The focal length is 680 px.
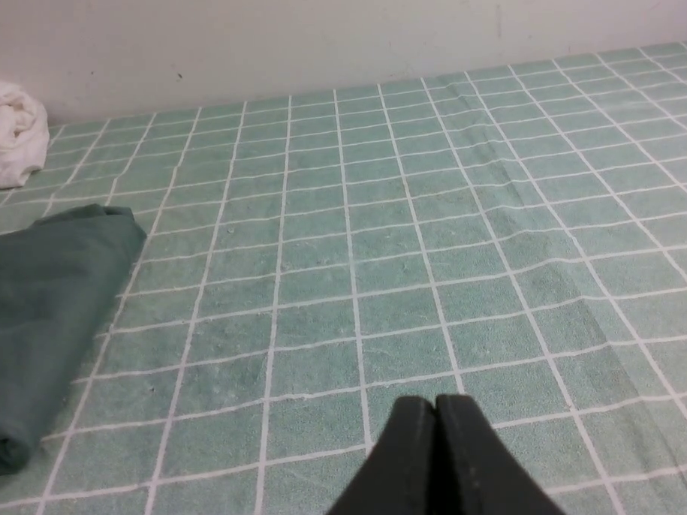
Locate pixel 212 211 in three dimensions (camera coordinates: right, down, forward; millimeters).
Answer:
(-102, -36, 548)

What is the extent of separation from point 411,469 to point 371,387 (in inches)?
10.40

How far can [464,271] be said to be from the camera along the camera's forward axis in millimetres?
425

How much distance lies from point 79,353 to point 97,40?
1.487 feet

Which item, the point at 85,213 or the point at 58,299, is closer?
the point at 58,299

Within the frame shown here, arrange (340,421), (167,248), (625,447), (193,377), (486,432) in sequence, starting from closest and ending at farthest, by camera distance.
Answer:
(486,432), (625,447), (340,421), (193,377), (167,248)

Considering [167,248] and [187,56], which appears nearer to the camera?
[167,248]

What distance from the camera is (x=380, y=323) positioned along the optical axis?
393 millimetres

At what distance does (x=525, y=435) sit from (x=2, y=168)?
21.81 inches

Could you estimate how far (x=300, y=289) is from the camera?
0.44 meters

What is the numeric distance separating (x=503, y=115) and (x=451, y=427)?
22.68 inches

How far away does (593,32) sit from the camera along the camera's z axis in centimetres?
74.3

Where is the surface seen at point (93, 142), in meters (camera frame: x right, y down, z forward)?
(-0.249, -0.116, 0.719)

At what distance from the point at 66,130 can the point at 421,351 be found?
0.55m

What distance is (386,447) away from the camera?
9.5 centimetres

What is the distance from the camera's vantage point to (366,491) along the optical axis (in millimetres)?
84

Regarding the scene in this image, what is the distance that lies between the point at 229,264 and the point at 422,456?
1.292ft

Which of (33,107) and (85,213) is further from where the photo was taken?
(33,107)

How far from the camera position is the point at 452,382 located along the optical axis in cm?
34.2

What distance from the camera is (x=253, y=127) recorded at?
27.53 inches

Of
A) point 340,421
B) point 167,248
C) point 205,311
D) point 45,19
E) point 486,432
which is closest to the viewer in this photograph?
point 486,432

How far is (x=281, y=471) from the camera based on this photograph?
0.31 meters

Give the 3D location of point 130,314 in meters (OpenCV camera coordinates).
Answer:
(-0.132, 0.036, 0.440)
